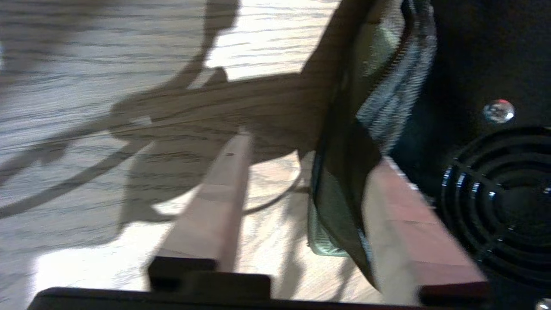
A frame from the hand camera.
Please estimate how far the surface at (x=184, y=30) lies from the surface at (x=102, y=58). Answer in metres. Going straight from the surface at (x=184, y=30) to the surface at (x=102, y=58) covers 0.035 m.
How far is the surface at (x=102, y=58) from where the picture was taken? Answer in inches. The surface at (x=102, y=58) sits 4.5 in from the camera.
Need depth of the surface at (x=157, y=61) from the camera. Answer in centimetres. Seen from the camera, the surface at (x=157, y=61) lies at a depth of 12.3 cm.
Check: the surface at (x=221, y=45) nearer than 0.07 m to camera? Nope
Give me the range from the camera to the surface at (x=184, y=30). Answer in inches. From where the picture was taken, the surface at (x=184, y=30) is about 4.8 in away.
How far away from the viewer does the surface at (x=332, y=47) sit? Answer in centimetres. In this image, the depth of the surface at (x=332, y=47) is roughly 16.0 cm.
